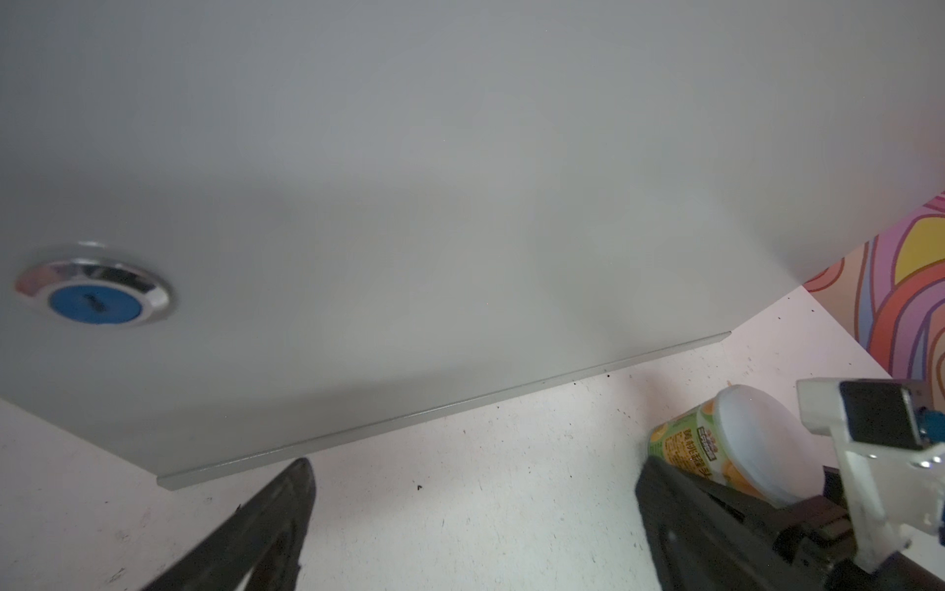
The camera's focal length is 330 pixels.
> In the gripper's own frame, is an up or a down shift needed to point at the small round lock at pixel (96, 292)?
up
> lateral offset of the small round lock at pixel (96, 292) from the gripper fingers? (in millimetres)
left by 91 mm
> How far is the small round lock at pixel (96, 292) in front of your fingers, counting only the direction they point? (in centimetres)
about 1.1 cm
